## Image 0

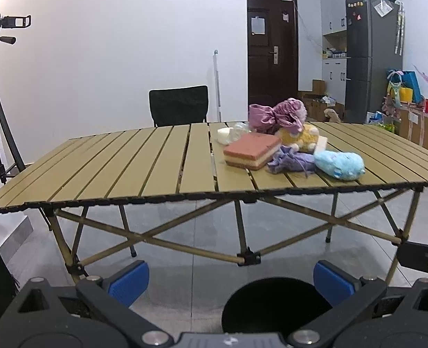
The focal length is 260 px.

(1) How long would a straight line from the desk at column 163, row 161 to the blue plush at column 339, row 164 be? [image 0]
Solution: 33.2 cm
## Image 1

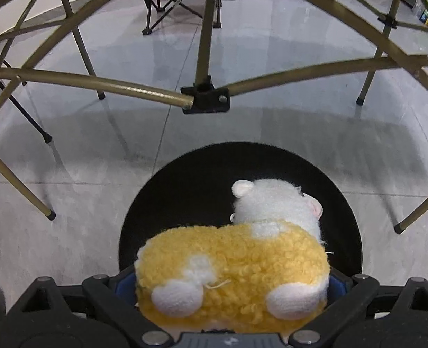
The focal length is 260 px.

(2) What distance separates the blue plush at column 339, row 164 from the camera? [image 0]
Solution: 37.9 cm
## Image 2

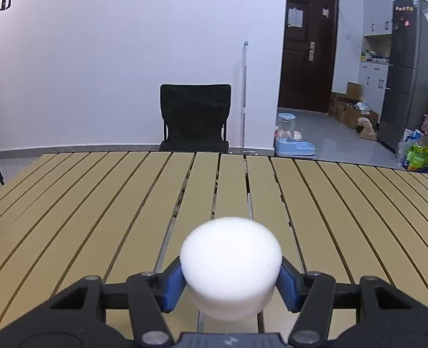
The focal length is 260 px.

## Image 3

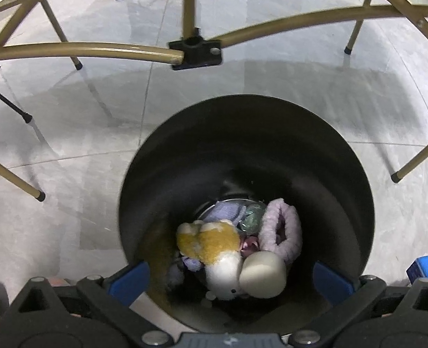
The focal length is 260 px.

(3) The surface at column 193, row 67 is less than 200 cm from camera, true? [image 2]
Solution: Yes
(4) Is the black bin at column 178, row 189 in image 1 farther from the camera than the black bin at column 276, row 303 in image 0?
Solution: No
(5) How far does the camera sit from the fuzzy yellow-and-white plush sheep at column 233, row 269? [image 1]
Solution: 9.7 cm
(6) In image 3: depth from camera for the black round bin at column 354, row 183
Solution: 21.3 cm
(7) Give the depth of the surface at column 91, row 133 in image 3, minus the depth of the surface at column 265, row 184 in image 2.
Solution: 8.2 cm
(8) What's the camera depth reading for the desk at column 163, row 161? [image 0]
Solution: 52.1 cm
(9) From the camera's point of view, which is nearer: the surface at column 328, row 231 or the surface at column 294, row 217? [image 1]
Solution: The surface at column 294, row 217
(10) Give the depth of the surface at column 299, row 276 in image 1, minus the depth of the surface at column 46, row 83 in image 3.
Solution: -58.0 cm
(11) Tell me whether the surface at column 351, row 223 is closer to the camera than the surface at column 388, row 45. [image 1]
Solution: No
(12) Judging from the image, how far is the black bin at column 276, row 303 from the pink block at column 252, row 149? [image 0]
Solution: 33.9 cm
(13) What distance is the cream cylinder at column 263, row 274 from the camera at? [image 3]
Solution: 30.1 cm
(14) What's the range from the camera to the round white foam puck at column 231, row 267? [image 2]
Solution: 11.3 cm
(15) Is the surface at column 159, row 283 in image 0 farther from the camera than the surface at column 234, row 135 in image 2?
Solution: No
